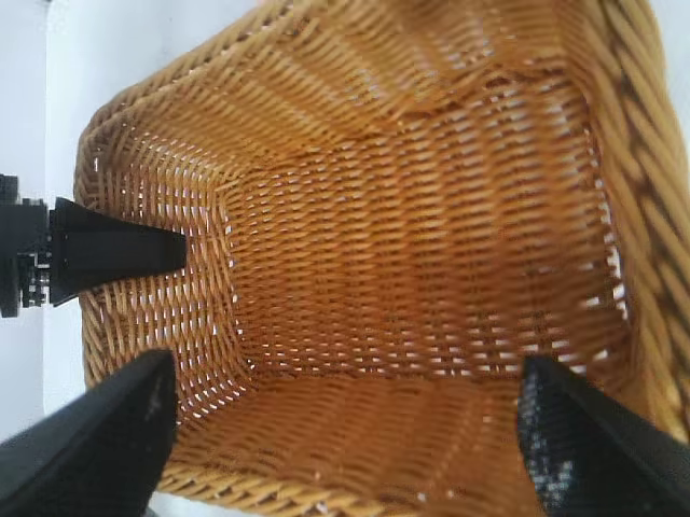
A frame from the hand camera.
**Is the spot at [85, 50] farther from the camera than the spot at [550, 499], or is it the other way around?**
The spot at [85, 50].

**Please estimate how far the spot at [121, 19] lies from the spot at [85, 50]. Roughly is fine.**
7 cm.

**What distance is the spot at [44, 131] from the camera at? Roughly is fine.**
60 cm.

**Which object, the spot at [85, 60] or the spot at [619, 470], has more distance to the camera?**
The spot at [85, 60].

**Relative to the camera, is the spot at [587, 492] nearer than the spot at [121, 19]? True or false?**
True.

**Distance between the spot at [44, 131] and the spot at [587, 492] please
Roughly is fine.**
66 cm.

